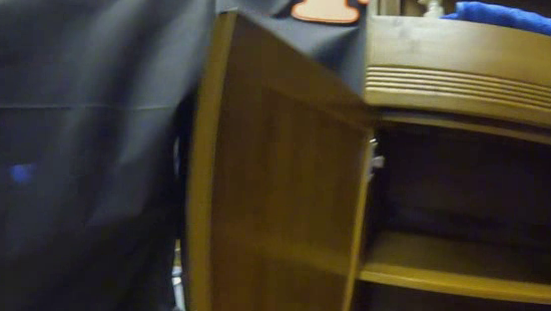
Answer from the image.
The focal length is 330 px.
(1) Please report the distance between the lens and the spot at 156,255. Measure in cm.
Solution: roughly 63.9 cm
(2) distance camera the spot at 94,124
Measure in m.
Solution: roughly 0.482 m
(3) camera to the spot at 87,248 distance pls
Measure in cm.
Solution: roughly 47.9 cm
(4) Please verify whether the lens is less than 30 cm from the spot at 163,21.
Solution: no
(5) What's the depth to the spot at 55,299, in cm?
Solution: roughly 42.0 cm
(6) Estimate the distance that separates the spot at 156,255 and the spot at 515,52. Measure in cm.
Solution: roughly 75.8 cm
